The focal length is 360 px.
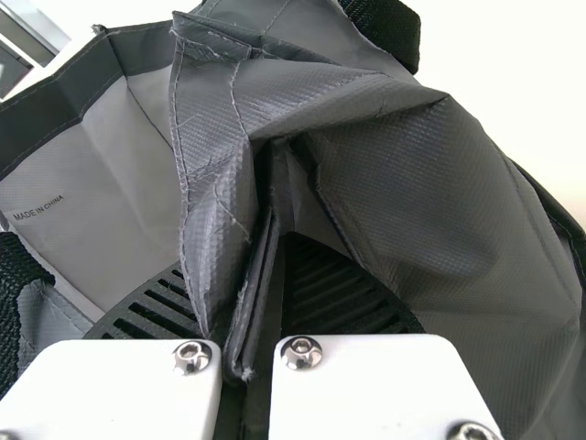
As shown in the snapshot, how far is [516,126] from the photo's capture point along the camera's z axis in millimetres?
456

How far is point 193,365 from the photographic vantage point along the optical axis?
6.8 centimetres

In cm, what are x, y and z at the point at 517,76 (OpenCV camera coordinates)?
(25.4, -16.2, 40.3)

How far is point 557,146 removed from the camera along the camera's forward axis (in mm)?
407

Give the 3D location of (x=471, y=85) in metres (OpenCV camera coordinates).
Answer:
(0.229, -0.172, 0.460)

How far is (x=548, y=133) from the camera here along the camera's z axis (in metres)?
0.424

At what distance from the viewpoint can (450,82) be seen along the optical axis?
478 millimetres

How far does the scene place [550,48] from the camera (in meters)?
0.354

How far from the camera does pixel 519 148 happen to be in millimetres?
434

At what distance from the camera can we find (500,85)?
16.89 inches

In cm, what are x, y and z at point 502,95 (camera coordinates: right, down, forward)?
(25.8, -15.3, 44.1)

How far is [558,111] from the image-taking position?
1.329ft
